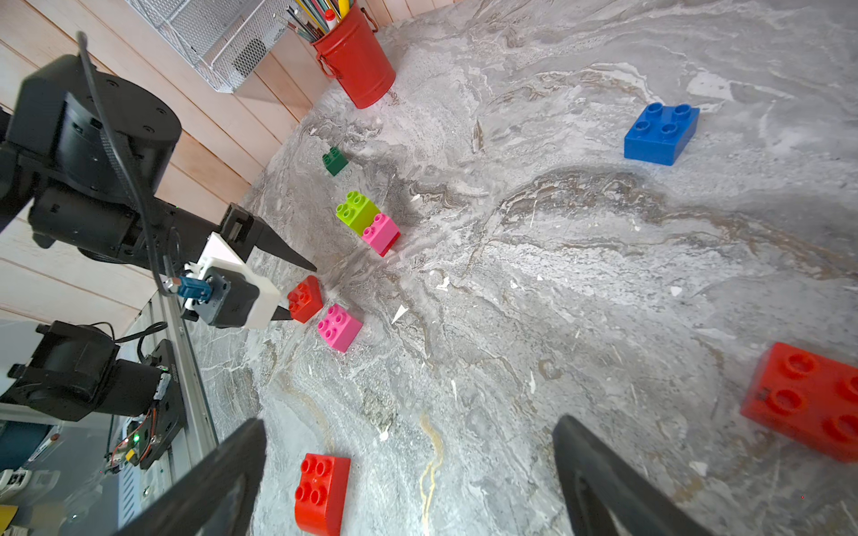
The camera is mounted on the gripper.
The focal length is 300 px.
[request] Quick one: tapping the blue brick at pixel (x=662, y=131) to move it nearer the lime green brick at pixel (x=359, y=211). left or right side, as seen in the image?
[reply] Right
[request] Someone named the side of the blue brick at pixel (x=662, y=131) that the lime green brick at pixel (x=359, y=211) is on and got it wrong. Which side did they name, right or left?
[reply] Right
